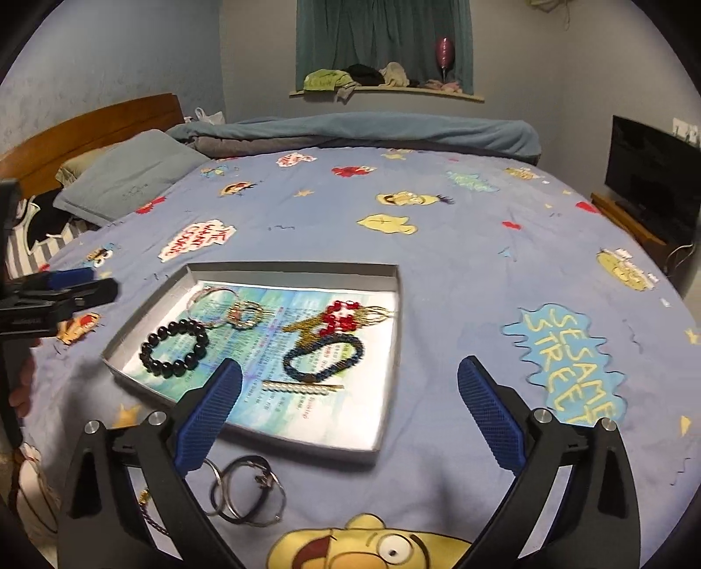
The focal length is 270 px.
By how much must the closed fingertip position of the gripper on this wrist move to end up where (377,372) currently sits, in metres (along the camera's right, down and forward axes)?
(0.023, 0.033, 0.081)

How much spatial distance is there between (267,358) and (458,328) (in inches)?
7.21

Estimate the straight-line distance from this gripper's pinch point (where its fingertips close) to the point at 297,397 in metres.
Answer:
0.095

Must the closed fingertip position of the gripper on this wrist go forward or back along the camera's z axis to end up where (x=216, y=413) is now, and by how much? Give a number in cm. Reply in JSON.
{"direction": "back", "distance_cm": 4.8}

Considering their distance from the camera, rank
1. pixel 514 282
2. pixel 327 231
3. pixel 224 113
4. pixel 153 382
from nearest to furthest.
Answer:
pixel 153 382
pixel 514 282
pixel 327 231
pixel 224 113

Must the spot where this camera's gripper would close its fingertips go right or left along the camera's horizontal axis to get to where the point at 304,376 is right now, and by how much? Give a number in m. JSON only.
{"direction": "left", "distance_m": 0.036}

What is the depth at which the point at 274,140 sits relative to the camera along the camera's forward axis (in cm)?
104.5

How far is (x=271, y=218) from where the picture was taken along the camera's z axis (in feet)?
1.639

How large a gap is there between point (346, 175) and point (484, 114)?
1894mm

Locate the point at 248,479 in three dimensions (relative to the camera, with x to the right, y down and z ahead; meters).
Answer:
(-0.069, 0.135, 0.143)

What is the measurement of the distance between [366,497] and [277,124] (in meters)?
1.331

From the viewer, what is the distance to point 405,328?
0.251 metres

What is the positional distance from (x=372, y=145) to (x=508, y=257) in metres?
0.902

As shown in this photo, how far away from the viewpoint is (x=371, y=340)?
240 millimetres

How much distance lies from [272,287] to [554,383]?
0.324 m

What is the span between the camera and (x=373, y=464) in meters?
0.148

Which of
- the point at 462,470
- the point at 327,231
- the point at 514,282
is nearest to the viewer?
the point at 462,470

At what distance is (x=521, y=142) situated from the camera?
84.7 cm

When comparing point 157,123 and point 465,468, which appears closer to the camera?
point 465,468

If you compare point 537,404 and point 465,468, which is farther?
point 537,404

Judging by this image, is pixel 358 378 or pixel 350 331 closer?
pixel 358 378

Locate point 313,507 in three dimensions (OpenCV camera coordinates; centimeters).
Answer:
(-2.2, 14.4, 13.1)

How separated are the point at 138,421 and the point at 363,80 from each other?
2.443 metres

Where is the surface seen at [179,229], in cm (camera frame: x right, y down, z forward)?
(-37.4, -13.0, 51.1)

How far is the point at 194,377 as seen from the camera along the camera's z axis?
216 millimetres

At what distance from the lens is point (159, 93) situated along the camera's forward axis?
111.1cm

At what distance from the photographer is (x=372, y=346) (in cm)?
23.4
